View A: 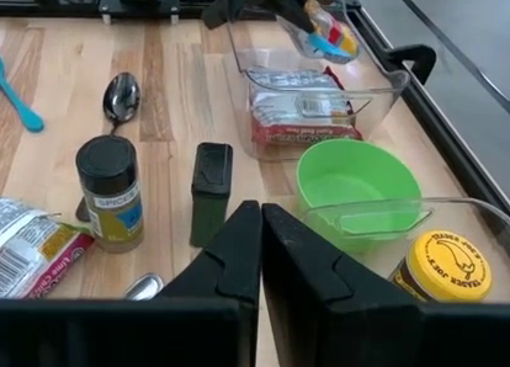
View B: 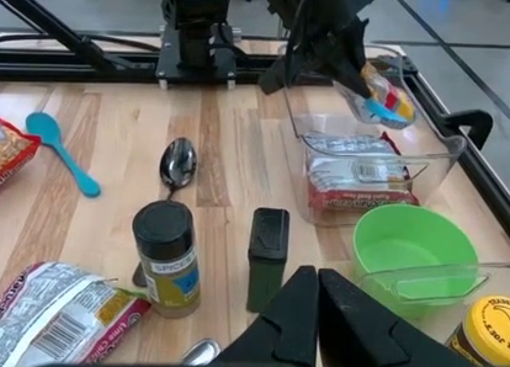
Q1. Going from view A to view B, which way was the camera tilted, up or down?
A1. Up.

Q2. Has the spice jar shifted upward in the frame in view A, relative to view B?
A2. Yes.

